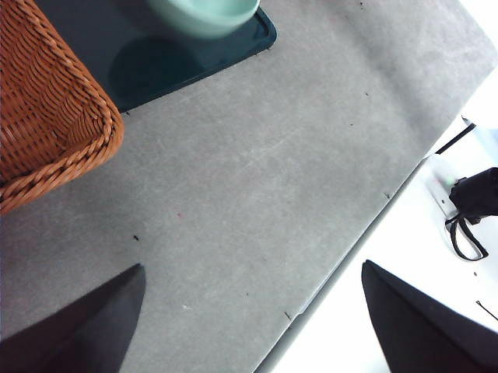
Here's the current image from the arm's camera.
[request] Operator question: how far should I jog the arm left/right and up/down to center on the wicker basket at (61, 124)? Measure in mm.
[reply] Left: 158 millimetres and up: 17 millimetres.
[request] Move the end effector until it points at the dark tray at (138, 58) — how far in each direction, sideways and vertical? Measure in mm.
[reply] Left: 120 millimetres and up: 67 millimetres.
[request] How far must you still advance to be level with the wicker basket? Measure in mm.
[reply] 183 millimetres.
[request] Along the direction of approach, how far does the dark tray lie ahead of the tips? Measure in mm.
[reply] 281 millimetres.
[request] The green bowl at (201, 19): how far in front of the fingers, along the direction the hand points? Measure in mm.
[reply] 243 millimetres.
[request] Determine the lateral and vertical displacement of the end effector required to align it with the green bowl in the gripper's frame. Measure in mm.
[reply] Left: 49 millimetres and up: 101 millimetres.
